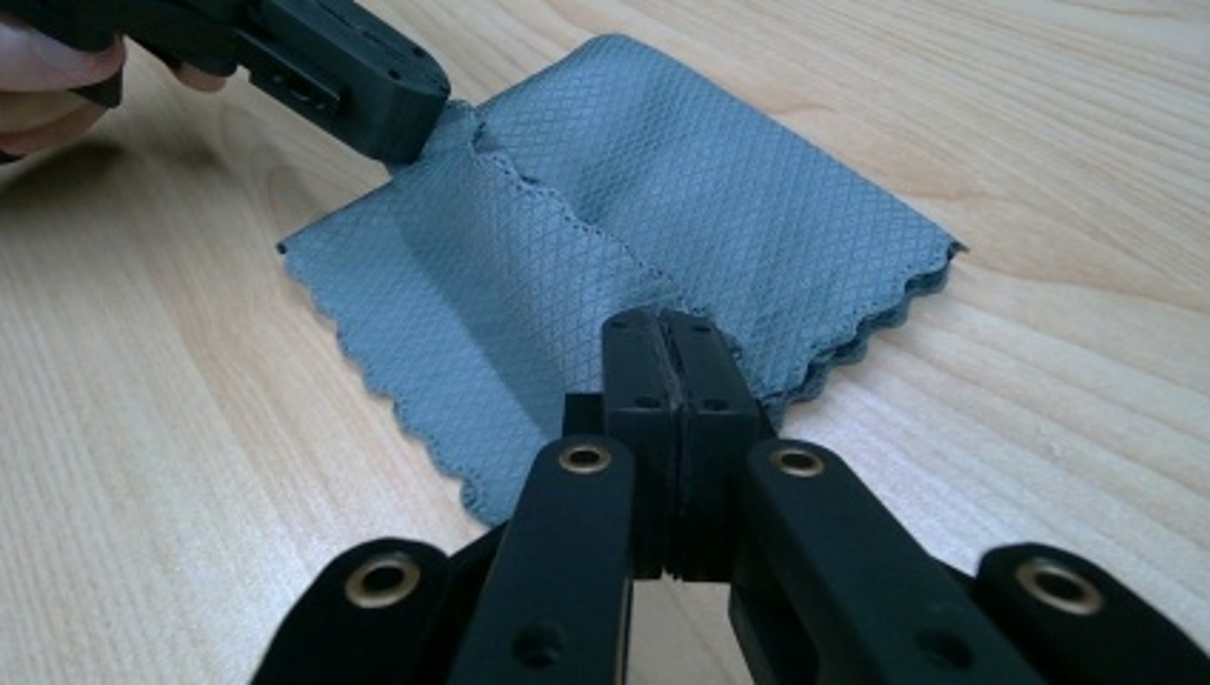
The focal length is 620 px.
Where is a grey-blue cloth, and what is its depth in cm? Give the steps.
Position in the image: (612, 192)
Endpoints: (412, 429), (783, 129)
Span in the image = √((783 − 412)² + (429 − 129)²) = 477 px
Real span ≈ 11.4 cm
Distance from the camera = focal length × real span / span in the image = 620 × 11.4 / 477 = 14.8 cm
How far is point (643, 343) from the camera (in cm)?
9.4
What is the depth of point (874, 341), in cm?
13.1
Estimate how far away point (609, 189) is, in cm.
15.9
